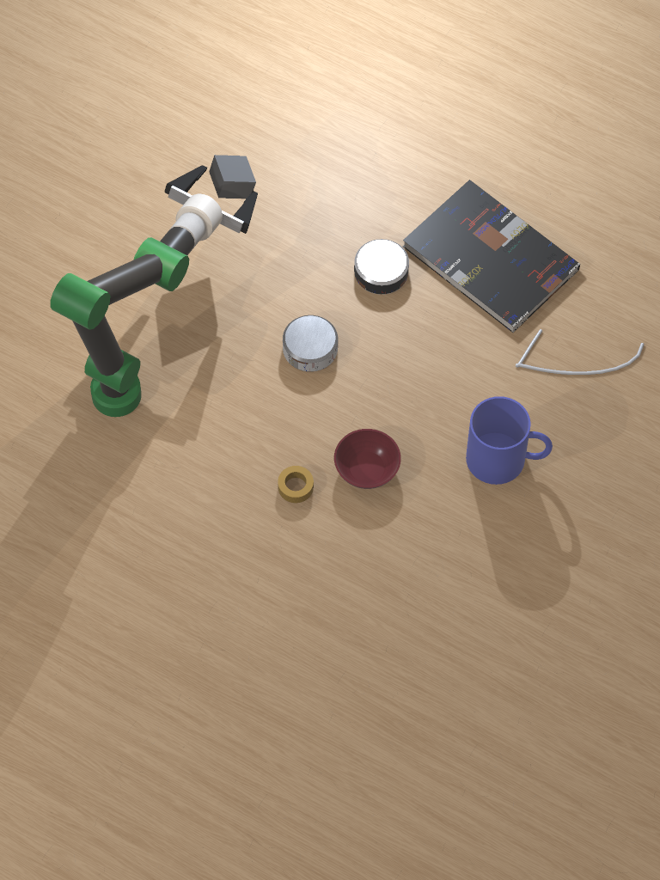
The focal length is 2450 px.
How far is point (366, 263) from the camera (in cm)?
380.4
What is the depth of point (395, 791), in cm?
343.1
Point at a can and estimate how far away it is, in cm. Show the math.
Pixel: (381, 266)
Opposite edges: (381, 239), (381, 294)
Size in pixels = 294 − 239 = 55 px
Physical size ≈ 8.9 cm
Depth = focal length × physical size / size in pixels = 2450 × 8.9 / 55 = 396.5 cm
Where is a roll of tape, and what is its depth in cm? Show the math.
Pixel: (296, 494)
Opposite edges: (295, 466), (295, 502)
Size in pixels = 502 − 466 = 36 px
Physical size ≈ 5.7 cm
Depth = focal length × physical size / size in pixels = 2450 × 5.7 / 36 = 387.9 cm
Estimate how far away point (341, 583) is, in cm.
358.3
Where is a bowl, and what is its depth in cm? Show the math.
Pixel: (367, 458)
Opposite edges: (334, 458), (400, 458)
Size in pixels = 400 − 334 = 66 px
Physical size ≈ 9.9 cm
Depth = focal length × physical size / size in pixels = 2450 × 9.9 / 66 = 367.5 cm
